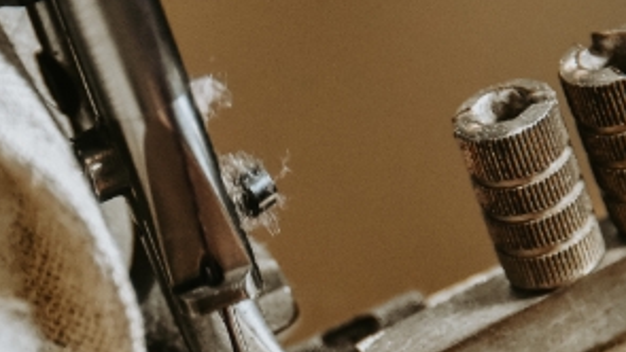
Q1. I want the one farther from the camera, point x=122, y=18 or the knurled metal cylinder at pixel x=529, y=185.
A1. I think the knurled metal cylinder at pixel x=529, y=185.

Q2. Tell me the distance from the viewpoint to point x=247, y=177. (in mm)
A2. 164mm, roughly.

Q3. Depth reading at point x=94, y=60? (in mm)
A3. 148mm or so.

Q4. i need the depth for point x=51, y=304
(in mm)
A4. About 148mm from the camera.

